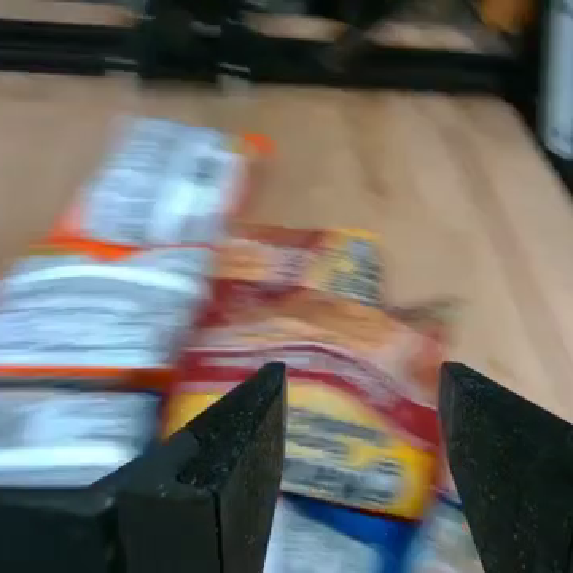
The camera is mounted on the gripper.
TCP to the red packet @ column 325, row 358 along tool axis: 0.12 meters
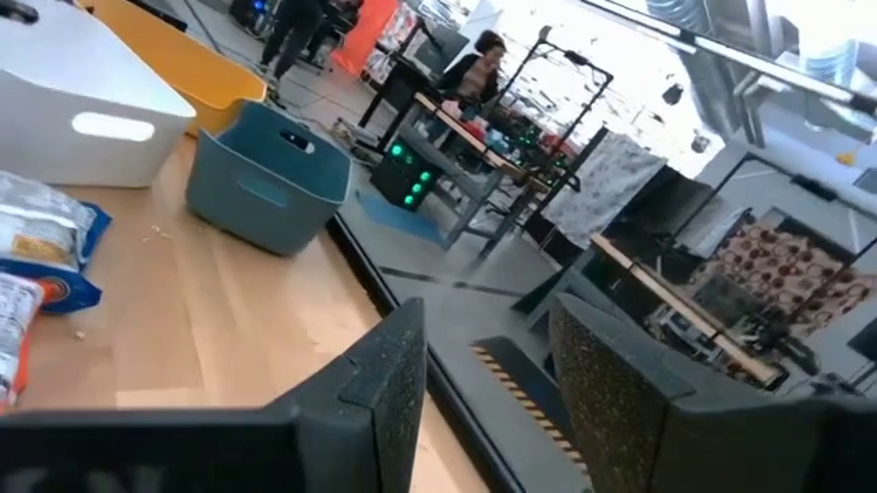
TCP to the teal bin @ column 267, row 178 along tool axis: 0.28 meters
